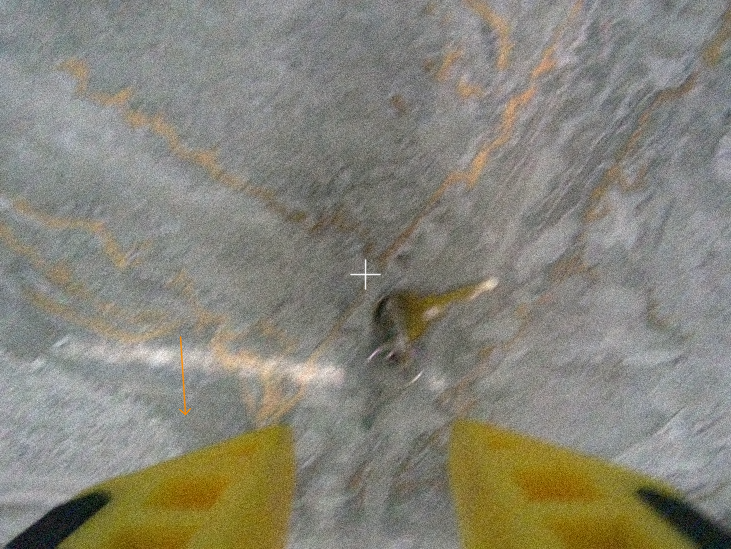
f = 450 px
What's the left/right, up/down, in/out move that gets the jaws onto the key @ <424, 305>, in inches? 0.5 inches right, 0.8 inches up, 1.0 inches forward.
